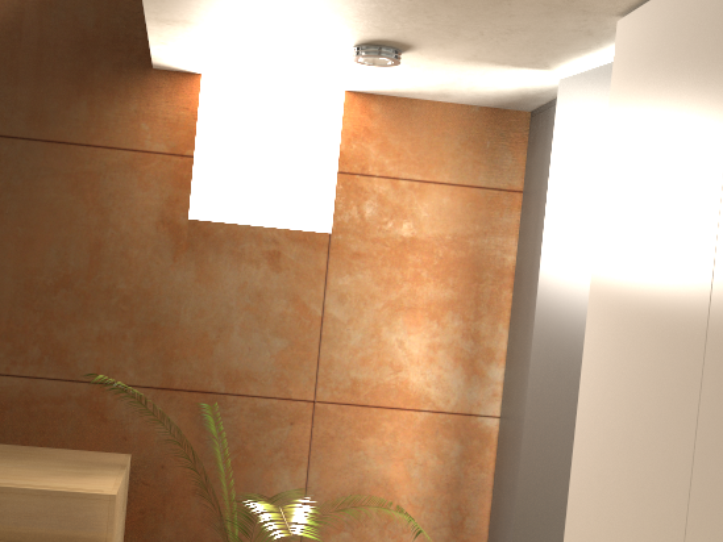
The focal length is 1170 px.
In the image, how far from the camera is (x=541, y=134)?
486 cm

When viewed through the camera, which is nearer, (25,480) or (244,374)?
(25,480)

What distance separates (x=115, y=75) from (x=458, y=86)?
140 cm

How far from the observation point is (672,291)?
2.85 meters

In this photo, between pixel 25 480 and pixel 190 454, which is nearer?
pixel 25 480

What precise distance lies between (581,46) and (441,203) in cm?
128

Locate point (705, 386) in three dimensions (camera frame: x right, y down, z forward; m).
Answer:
(0.76, 0.26, 2.61)

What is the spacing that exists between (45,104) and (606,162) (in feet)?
8.01

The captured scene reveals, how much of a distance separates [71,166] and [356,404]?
1541mm

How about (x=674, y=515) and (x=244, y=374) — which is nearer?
(x=674, y=515)

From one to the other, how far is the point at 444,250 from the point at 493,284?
26 centimetres

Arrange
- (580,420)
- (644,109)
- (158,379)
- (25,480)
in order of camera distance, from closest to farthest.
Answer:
(644,109) → (580,420) → (25,480) → (158,379)

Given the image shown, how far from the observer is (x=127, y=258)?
4809 millimetres

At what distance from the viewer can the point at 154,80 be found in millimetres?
4844

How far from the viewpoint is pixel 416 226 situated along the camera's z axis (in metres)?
4.99

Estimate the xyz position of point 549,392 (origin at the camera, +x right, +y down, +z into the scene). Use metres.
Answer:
(0.65, 0.42, 4.05)

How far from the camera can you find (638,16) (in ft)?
10.8

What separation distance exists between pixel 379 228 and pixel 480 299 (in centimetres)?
53

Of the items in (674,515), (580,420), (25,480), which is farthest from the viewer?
(25,480)

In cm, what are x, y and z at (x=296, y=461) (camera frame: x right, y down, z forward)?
(-27, 81, 490)

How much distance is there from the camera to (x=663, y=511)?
2750mm

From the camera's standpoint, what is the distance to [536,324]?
13.8 feet

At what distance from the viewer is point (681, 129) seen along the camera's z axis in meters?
2.91
